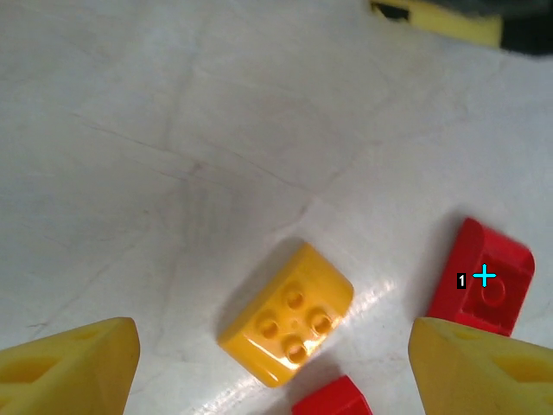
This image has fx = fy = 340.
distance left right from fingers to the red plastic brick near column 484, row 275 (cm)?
10 cm to the right

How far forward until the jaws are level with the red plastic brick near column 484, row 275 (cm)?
6 cm

